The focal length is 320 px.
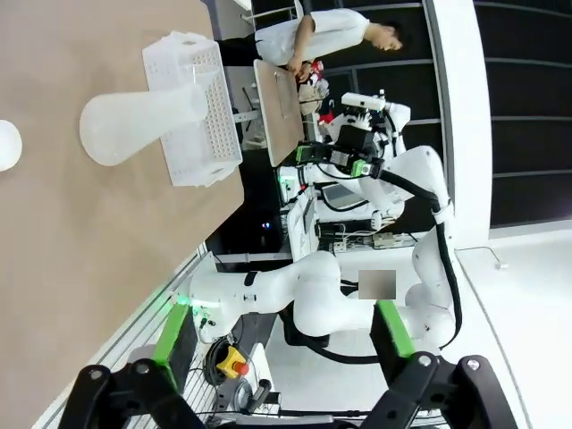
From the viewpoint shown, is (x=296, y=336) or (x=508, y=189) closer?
(x=296, y=336)

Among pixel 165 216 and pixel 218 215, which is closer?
pixel 165 216

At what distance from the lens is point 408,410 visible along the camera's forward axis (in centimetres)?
7.6

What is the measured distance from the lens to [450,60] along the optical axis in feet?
11.66

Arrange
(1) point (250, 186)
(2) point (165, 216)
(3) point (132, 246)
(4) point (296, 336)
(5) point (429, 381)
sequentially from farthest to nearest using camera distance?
1. (4) point (296, 336)
2. (1) point (250, 186)
3. (2) point (165, 216)
4. (3) point (132, 246)
5. (5) point (429, 381)

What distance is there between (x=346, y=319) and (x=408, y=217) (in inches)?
165.23

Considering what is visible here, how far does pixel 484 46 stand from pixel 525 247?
2912 mm

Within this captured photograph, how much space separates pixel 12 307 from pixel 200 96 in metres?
0.32

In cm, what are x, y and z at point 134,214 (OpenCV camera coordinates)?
(-23.4, -0.9, 46.6)

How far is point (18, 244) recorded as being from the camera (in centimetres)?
25.7

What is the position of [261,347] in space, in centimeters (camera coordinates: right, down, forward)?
(-9.2, 49.0, 118.7)

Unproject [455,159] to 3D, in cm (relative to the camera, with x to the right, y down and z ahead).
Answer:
(233.0, -83.4, 397.1)

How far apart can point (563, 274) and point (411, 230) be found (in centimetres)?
237.2

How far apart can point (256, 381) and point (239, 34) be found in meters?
3.87

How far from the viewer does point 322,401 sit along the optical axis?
2494 mm

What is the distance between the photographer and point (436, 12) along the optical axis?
11.018ft

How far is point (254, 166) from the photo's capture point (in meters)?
1.96

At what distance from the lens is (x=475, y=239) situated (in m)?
4.28

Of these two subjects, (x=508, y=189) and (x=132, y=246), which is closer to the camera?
(x=132, y=246)

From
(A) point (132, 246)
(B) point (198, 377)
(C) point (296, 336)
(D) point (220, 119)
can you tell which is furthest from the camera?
(C) point (296, 336)

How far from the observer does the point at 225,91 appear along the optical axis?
26.65 inches

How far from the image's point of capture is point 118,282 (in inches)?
16.24

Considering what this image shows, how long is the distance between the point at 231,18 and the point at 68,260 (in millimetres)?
3912
